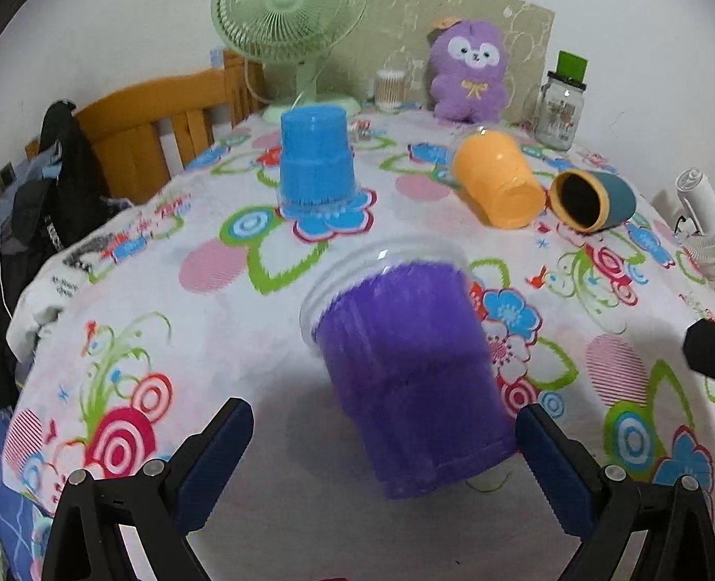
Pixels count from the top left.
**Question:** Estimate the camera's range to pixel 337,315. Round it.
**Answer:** Roughly 11 centimetres.

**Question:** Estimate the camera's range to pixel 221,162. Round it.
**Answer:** Roughly 36 centimetres.

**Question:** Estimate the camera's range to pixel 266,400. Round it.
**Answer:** Roughly 15 centimetres.

